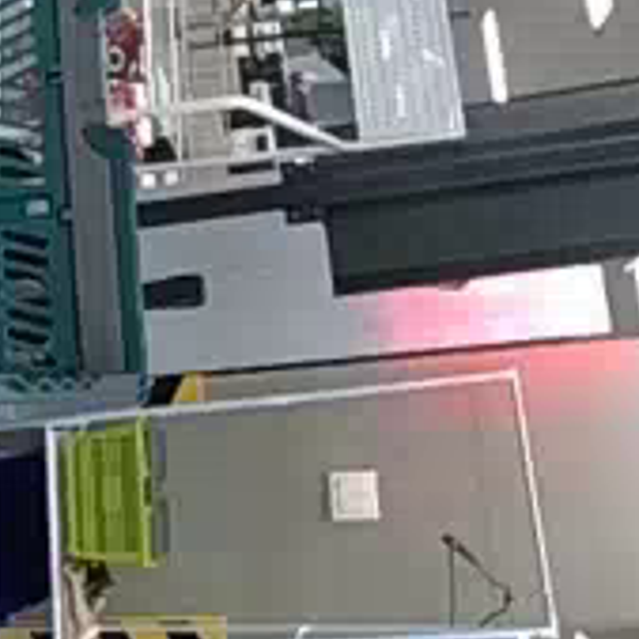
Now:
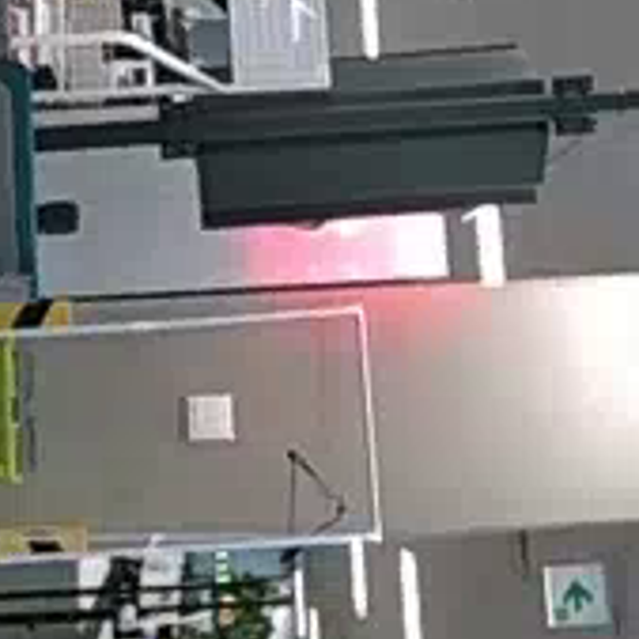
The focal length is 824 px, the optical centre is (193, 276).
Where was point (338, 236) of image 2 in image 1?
[483, 295]
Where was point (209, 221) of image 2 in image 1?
[342, 286]
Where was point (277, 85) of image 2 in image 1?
[406, 138]
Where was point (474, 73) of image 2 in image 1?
[630, 108]
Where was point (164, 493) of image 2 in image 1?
[308, 580]
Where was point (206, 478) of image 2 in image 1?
[353, 563]
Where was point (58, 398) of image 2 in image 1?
[192, 479]
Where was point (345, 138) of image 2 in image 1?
[487, 189]
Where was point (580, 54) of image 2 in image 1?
out of view
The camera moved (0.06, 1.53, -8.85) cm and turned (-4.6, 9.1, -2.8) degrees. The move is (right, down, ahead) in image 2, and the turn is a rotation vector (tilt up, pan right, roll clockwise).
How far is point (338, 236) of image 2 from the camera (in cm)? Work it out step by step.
In image 1: (483, 295)
Lens distortion: small
Corrected for the turn = (483, 295) rotated by (4.6, -9.1, 2.8) degrees = (343, 240)
Disparity in x = 343 − 338 = 5 px, too small to triangulate
Estimated depth ≈ 238.6 cm
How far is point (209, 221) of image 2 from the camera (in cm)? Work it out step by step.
In image 1: (342, 286)
Lens distortion: small
Corrected for the turn = (342, 286) rotated by (4.6, -9.1, 2.8) degrees = (211, 224)
Disparity in y = 224 − 221 = 3 px, too small to triangulate
Estimated depth ≈ 172.5 cm
